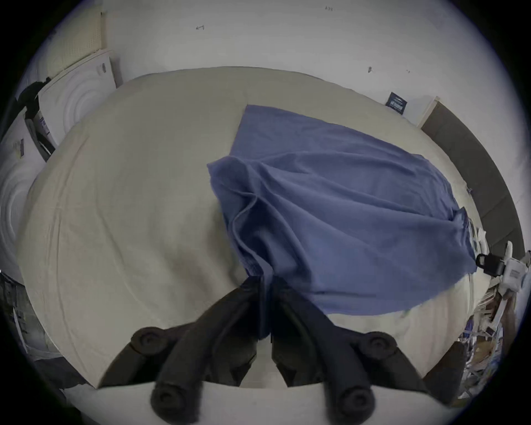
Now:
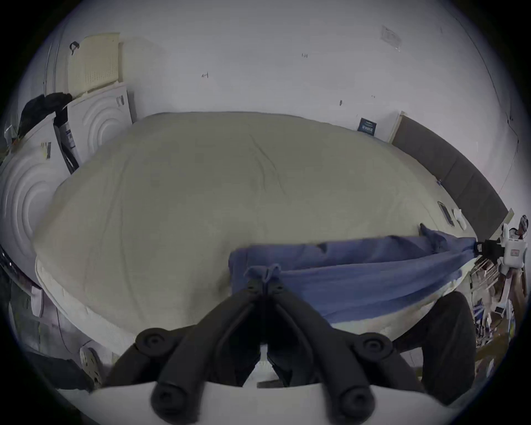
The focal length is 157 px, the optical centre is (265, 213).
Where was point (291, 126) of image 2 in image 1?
[305, 85]
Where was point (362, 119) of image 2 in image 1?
[392, 94]
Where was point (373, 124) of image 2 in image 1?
[403, 102]
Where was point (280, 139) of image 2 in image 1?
[287, 101]
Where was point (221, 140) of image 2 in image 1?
[196, 101]
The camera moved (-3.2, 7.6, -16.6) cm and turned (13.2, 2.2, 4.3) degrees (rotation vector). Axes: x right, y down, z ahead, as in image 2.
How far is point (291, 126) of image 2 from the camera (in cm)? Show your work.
Match in image 1: (305, 85)
Lens distortion: too large to triangulate
Depth ≈ 71.8 cm
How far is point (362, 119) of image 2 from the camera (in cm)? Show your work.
Match in image 1: (392, 94)
Lens distortion: too large to triangulate
Depth ≈ 96.8 cm
